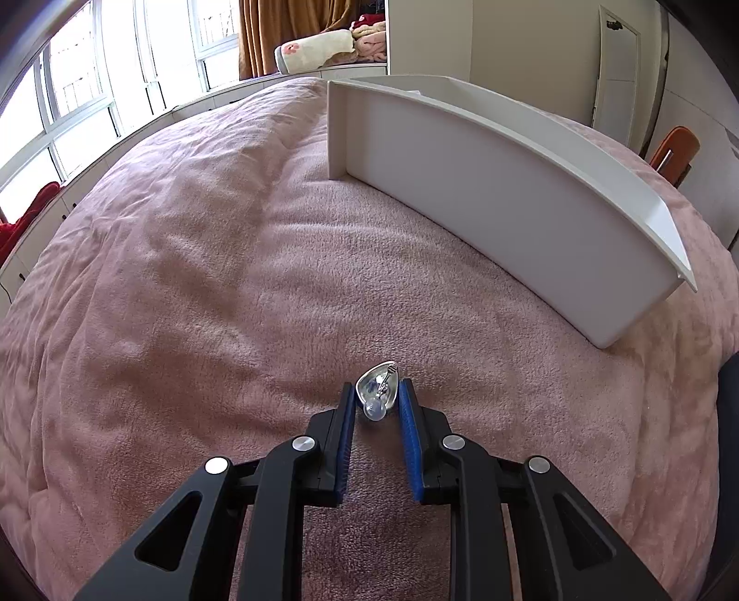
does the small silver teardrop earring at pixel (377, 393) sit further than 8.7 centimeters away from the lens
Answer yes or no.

yes

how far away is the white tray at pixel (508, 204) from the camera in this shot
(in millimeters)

Roughly 157 millimeters from the viewpoint.

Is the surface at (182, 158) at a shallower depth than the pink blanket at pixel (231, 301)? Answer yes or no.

no

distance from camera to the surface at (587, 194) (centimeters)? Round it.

I'd say 11 centimeters.

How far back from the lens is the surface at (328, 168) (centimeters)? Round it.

It's about 24 centimeters away.

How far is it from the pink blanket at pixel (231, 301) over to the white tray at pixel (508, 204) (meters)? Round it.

Estimated: 0.19 meters.

